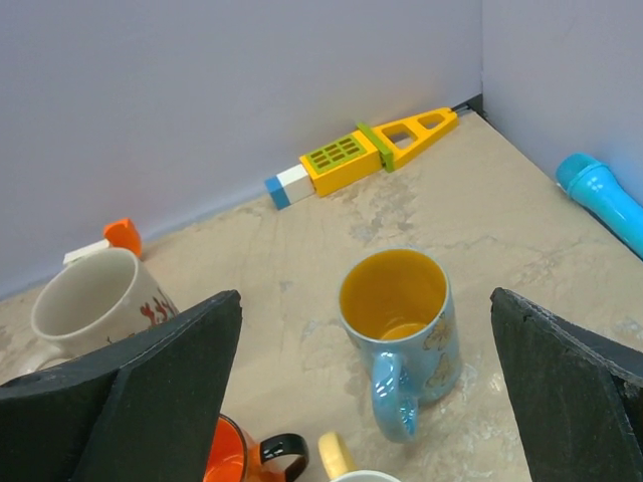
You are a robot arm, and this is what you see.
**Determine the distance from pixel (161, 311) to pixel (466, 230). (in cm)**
32.4 cm.

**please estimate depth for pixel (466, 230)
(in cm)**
48.0 cm.

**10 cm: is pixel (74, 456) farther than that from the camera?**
No.

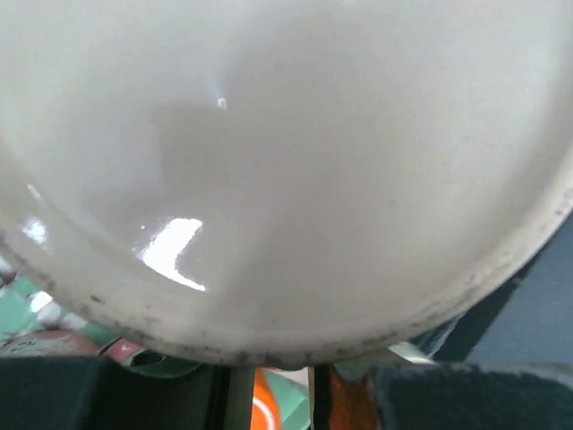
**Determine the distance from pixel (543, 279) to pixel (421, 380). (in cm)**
53.0 cm.

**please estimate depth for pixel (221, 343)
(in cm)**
7.0 cm.

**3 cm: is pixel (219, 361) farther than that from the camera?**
Yes.

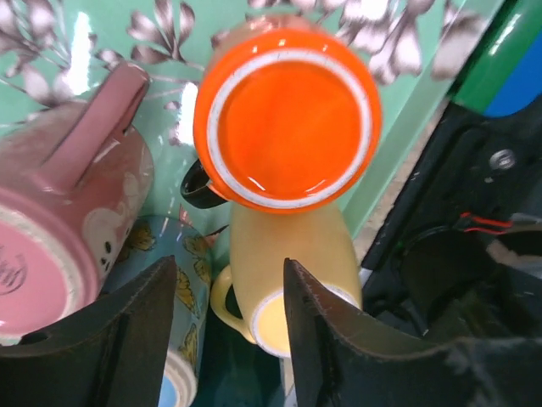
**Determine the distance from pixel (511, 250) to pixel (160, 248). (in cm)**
26.9 cm.

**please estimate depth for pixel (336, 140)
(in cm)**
15.7 cm.

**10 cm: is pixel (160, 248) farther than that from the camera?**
Yes.

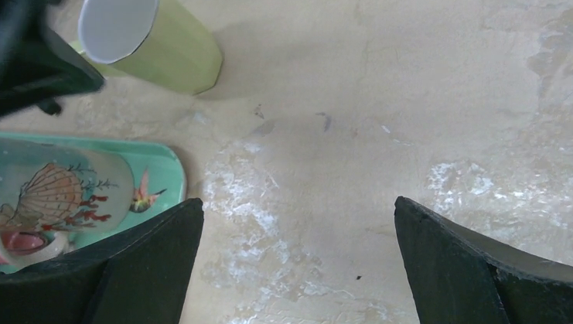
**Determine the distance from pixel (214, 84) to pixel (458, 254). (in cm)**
31.5 cm.

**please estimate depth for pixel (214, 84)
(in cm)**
35.9 cm.

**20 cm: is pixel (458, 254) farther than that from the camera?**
No.

